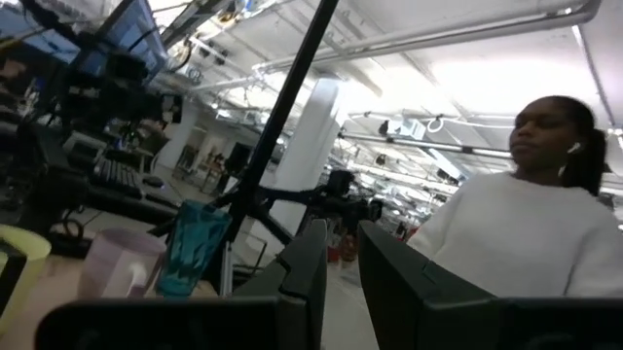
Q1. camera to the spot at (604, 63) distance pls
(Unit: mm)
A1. 2688 millimetres

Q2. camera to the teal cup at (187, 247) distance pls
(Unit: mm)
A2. 535 millimetres

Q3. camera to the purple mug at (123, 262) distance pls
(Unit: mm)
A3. 387 millimetres

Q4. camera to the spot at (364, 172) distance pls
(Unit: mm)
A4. 5526 millimetres

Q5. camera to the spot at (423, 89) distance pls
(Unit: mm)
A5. 4197 millimetres

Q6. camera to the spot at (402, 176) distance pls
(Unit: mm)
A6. 5366 millimetres

